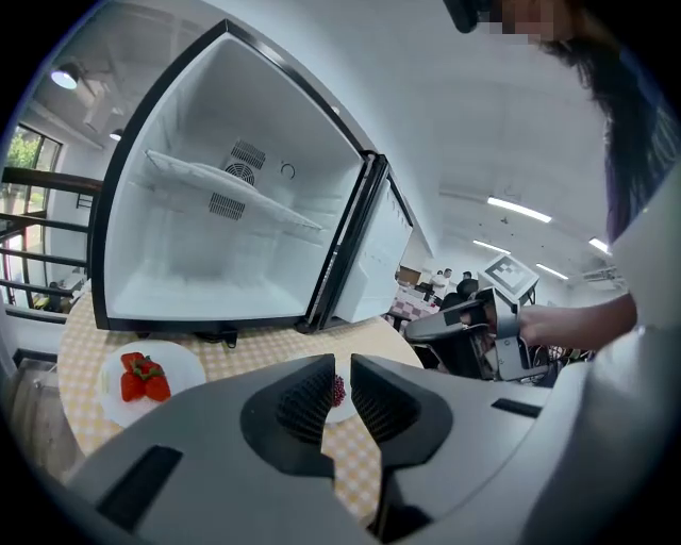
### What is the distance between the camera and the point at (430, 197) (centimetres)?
306.0

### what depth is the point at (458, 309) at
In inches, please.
6.9

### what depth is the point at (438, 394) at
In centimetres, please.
5.2

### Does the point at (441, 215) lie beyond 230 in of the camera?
no

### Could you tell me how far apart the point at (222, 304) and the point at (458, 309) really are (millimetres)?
383

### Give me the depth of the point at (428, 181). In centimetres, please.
269.9

